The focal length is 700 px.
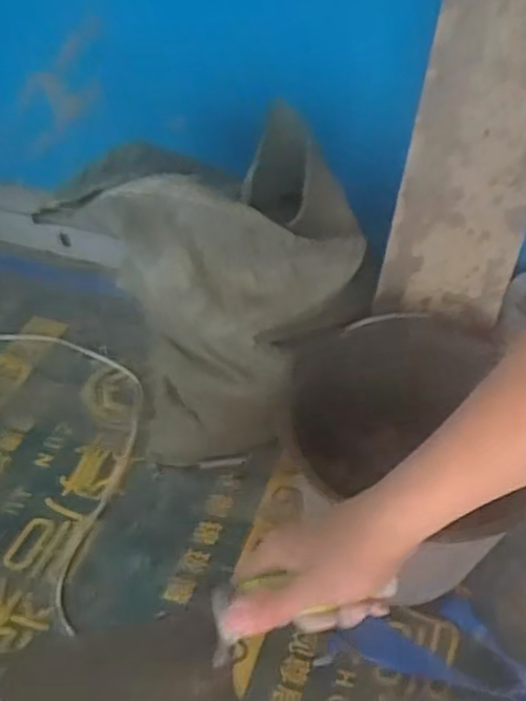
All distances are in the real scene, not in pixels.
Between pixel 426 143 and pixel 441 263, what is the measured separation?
6.11 inches

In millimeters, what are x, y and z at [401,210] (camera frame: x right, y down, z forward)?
(175, -175, 896)

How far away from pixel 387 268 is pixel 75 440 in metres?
0.500

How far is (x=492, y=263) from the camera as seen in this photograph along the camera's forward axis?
892 millimetres

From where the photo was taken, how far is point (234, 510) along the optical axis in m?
0.952

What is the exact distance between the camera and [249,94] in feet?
4.000

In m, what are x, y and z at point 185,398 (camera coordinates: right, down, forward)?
(-0.103, 0.066, 0.955)

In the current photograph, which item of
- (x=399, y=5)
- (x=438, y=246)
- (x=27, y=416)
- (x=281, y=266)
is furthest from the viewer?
(x=399, y=5)

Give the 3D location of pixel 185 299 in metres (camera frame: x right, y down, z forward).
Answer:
(-0.084, -0.056, 0.801)

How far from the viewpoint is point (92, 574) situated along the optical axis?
0.884 meters

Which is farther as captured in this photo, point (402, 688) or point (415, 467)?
point (402, 688)

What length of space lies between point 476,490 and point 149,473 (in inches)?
26.18

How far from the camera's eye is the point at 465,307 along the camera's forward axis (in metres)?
0.918

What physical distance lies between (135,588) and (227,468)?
21.1 centimetres

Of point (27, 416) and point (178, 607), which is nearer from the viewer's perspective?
point (178, 607)

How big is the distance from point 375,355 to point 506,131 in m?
0.300

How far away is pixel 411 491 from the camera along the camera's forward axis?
1.295ft

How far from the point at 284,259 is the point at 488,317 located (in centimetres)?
30.2

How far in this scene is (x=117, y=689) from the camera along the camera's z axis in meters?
0.461

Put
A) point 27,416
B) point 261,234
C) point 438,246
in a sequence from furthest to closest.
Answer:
1. point 27,416
2. point 438,246
3. point 261,234

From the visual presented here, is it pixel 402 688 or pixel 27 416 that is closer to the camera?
pixel 402 688

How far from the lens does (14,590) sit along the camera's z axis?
858mm

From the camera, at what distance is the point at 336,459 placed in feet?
2.725
